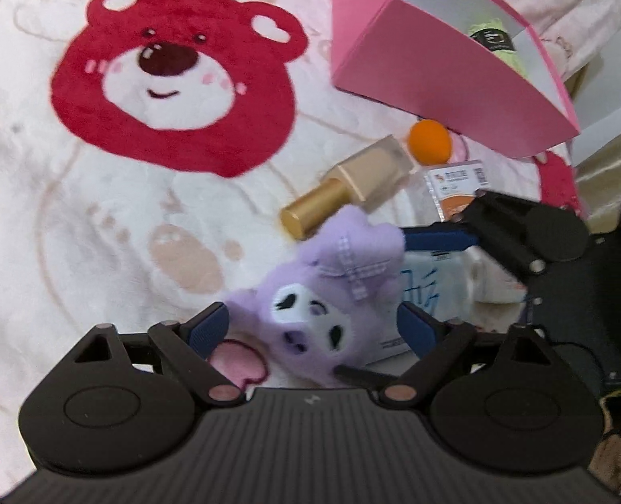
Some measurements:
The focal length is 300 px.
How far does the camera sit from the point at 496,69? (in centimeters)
18.2

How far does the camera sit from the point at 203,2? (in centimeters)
19.3

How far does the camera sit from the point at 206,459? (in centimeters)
4.3

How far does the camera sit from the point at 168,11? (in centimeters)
18.1

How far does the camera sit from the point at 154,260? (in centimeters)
15.6

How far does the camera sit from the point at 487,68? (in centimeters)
18.4

